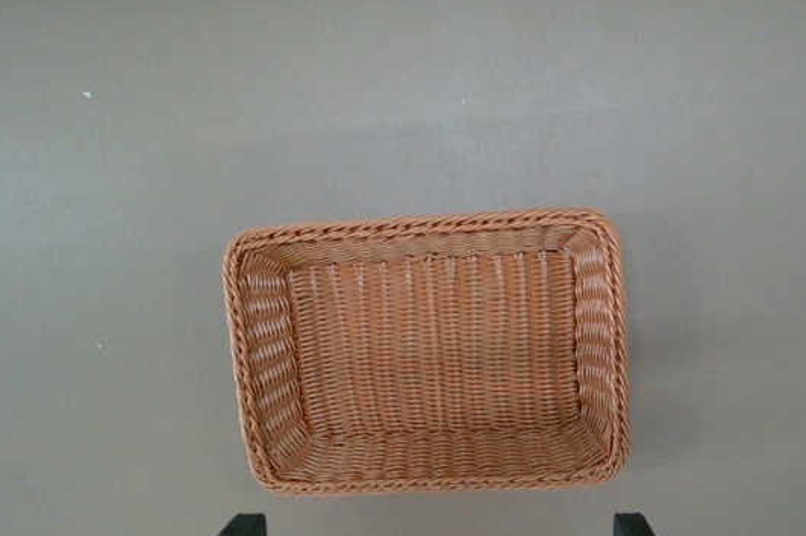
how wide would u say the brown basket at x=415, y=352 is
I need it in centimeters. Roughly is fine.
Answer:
24 cm
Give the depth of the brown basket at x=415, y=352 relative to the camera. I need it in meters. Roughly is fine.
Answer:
0.57 m
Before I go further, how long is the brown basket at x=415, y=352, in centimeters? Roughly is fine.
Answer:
34 cm
